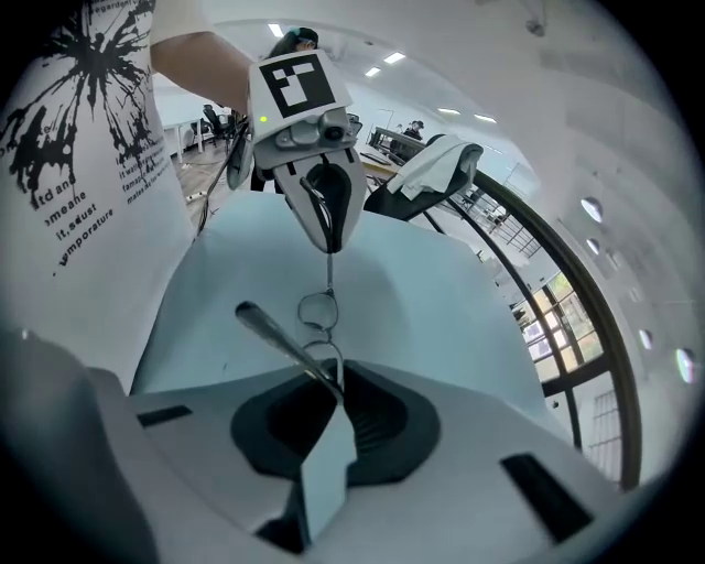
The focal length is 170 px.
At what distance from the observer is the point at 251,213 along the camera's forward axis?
30.3 centimetres

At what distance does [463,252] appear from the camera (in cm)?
50.8

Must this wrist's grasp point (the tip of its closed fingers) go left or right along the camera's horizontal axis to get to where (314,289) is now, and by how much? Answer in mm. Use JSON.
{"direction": "left", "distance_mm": 36}

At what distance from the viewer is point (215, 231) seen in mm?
248

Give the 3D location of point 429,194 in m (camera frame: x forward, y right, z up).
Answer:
(0.607, 0.357, 0.363)

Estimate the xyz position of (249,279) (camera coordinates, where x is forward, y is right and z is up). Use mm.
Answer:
(219, -134, 3)

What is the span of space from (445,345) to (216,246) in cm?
41.8

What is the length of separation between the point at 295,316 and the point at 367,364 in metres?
0.110

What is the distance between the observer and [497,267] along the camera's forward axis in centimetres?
405.3

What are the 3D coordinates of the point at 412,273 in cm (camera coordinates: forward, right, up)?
(33.6, 14.5, 1.5)

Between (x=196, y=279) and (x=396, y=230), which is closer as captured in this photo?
(x=196, y=279)

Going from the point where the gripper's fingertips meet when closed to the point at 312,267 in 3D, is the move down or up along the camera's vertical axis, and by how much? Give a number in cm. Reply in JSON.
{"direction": "up", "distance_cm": 7.6}

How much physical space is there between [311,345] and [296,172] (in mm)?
193

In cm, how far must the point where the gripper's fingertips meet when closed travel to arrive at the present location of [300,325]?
10.9

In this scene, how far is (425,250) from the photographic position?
0.417 m

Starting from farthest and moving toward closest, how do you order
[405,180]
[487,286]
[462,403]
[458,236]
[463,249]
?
[458,236] > [405,180] > [463,249] > [487,286] > [462,403]

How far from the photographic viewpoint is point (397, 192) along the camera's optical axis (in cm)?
77.6

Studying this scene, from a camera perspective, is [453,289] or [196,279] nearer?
[196,279]

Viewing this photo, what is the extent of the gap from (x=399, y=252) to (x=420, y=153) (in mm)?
689

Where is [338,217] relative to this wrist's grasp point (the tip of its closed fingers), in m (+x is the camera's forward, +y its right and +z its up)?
(0.072, 0.001, 0.124)

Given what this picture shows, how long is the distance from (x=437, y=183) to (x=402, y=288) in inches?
21.69

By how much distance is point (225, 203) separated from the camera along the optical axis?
0.976 ft

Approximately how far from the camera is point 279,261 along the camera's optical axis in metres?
0.254

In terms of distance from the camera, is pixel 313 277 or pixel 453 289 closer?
pixel 313 277

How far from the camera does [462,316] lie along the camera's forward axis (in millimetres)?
304

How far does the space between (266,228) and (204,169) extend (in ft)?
10.379

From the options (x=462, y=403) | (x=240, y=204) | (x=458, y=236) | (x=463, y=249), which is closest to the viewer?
(x=462, y=403)
